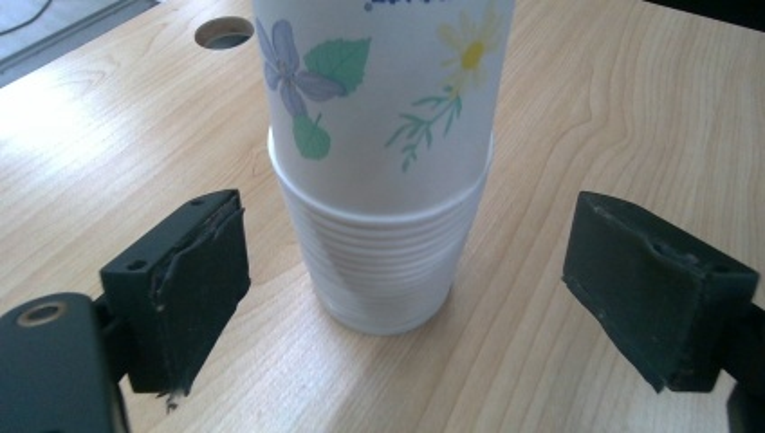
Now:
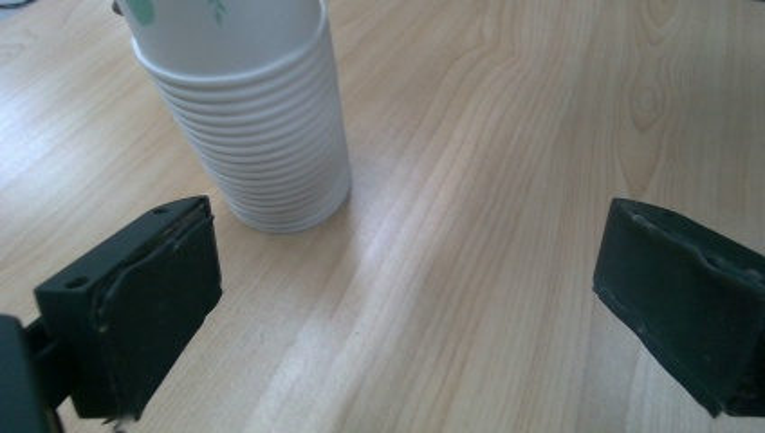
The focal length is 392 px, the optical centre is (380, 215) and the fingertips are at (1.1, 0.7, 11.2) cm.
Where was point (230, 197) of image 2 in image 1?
[324, 294]
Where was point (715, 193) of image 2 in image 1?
out of view
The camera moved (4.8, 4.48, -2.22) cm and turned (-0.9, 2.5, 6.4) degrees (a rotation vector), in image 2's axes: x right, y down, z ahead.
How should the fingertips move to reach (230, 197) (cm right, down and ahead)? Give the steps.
Same point in image 1: (324, 294)
Lens distortion: small
Corrected for the turn = (324, 294) rotated by (0.9, -2.5, -6.4) degrees = (316, 295)
Parallax in y = 295 - 197 = 98 px
Pixels from centre = 295 - 215 = 80 px
Depth = (focal length * move down - pixels from centre * move ahead) / parallax = (392 * 4.48 - 80 * (-2.22)) / 98 = (1756.16 - (-177.6)) / 98 = 1933.76 / 98 = 19.7 cm
Right of the camera = (x - centre x) * depth / focal length = (230 - 380) * 19.7 / 392 = -7.5 cm
Down from the camera = (y - centre y) * depth / focal length = (197 - 215) * 19.7 / 392 = -0.9 cm
From the fingertips = (right, down, depth) - fingertips = (-7.5, -0.9, 19.7) - (1.1, 0.7, 11.2) = (-8.6, -1.6, 8.5) cm
Between the fingers? no
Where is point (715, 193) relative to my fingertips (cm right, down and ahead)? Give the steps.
Same point in image 1: out of view, so can't triangulate
Depth by eye: about 21.9 cm
Right of the camera: about 18.9 cm
Down from the camera: about -1.2 cm
From the fingertips = (right, down, depth) - fingertips = (18.9, -1.2, 21.9) - (1.1, 0.7, 11.2) = (17.8, -1.9, 10.7) cm
Between the fingers? no
